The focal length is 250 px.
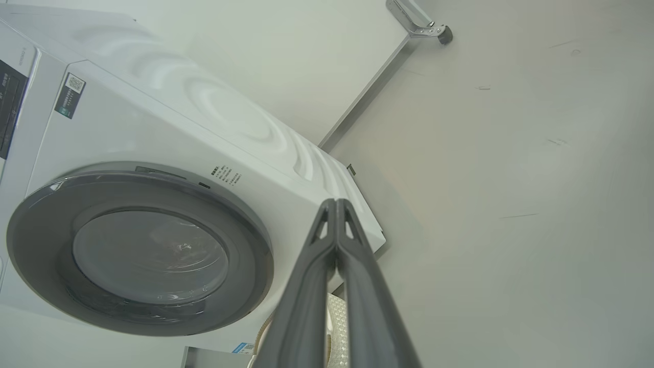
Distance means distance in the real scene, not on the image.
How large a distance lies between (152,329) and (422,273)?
26.48 inches

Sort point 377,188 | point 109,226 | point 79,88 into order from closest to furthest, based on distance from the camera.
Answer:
point 79,88
point 109,226
point 377,188

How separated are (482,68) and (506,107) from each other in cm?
19.9

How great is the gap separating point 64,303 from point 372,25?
4.125 feet

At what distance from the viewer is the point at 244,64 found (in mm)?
928

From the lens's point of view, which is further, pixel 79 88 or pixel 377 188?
pixel 377 188

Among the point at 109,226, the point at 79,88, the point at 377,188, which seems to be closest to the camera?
the point at 79,88

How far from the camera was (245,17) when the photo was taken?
84.9 cm

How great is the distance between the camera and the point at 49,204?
385mm

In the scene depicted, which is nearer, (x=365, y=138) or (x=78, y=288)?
(x=78, y=288)

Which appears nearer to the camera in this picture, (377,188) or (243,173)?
(243,173)

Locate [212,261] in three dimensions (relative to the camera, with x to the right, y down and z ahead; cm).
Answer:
(-27.6, 14.1, 59.4)

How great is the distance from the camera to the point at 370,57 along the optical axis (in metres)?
1.01

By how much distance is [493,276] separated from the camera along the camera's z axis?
0.45 meters

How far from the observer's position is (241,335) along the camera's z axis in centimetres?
74.5

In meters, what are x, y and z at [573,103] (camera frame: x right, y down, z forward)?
(0.492, -0.199, 0.473)

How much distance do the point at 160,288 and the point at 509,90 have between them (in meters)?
1.01

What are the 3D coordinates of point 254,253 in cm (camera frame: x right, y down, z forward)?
(-15.6, 10.8, 52.9)

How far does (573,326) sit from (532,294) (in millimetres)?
66

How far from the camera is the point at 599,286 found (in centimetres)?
33.4

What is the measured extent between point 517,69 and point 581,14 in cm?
16.9

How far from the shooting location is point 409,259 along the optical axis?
61.3cm

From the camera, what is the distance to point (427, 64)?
93.8 centimetres
